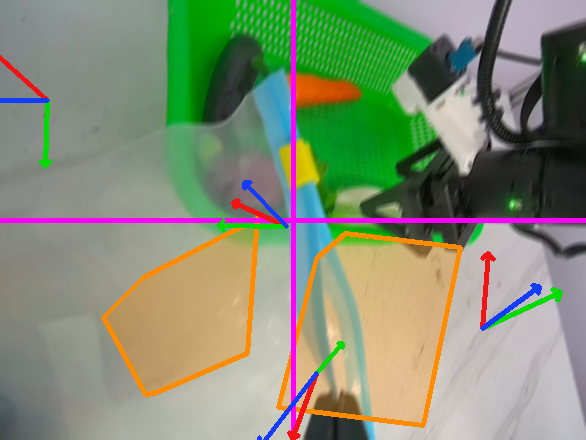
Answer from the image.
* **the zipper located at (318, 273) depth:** 112 mm.
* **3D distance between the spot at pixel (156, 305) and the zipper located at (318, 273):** 235 mm.
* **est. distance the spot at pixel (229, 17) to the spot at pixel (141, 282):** 251 mm.
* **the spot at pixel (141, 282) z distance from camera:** 302 mm.
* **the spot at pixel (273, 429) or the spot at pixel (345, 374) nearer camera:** The spot at pixel (345, 374).
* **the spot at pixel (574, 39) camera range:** 168 mm.
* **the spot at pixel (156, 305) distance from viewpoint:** 301 mm.
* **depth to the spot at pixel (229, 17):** 336 mm.
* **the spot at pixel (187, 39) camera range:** 270 mm.
